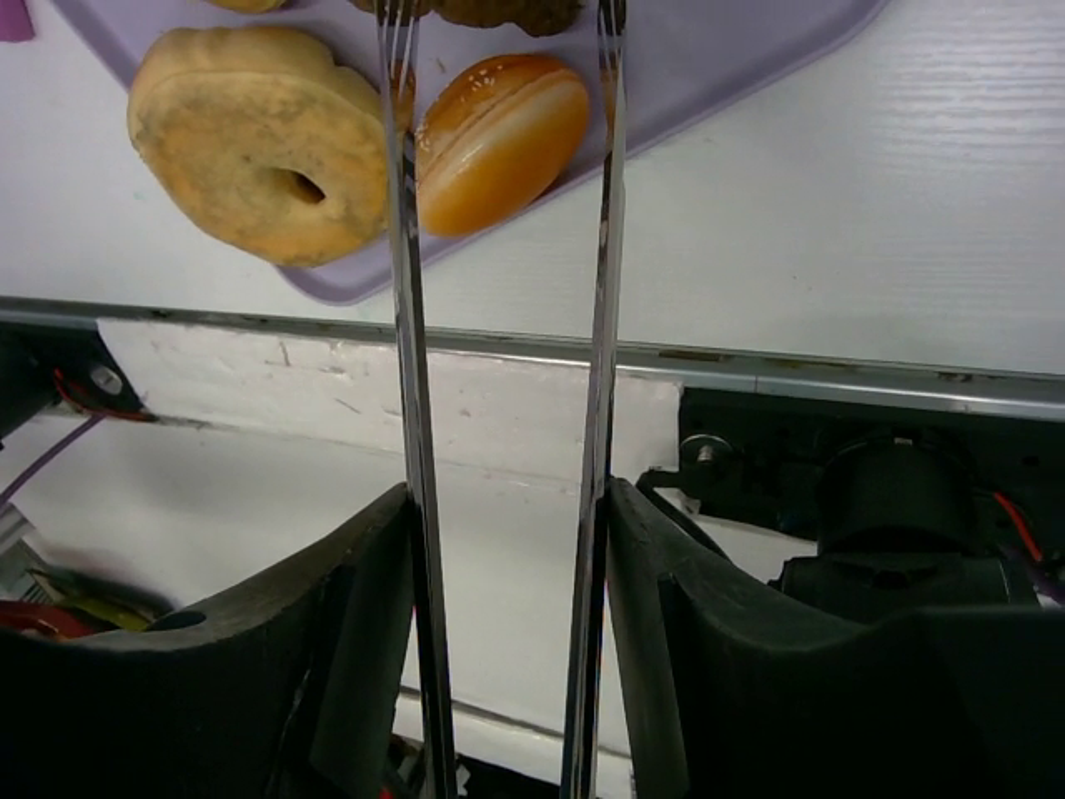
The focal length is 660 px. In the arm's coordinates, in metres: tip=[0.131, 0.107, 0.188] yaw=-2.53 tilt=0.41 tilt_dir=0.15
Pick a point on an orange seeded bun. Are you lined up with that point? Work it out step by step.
Orange seeded bun: at (501, 133)
Spot straight below the gripper: (669, 209)
Error right in the picture ≈ -0.048 m
Error up in the picture ≈ 0.041 m
Picture right, in the arm's axes = (cos(yaw), sin(yaw)) = (cos(-2.53), sin(-2.53)) = (-0.819, -0.574)
Picture up, in the arm's axes = (-sin(yaw), cos(yaw)) = (0.574, -0.819)
Move = error right × picture right + error up × picture up = -0.048 × (-0.819, -0.574) + 0.041 × (0.574, -0.819) = (0.063, -0.006) m
New position = tip + move = (0.131, 0.107) + (0.063, -0.006) = (0.194, 0.101) m
Length of the move = √(0.063² + (-0.006)²) = 0.063 m
Lined up (within 0.02 m)? 0.063 ≥ 0.02, so no
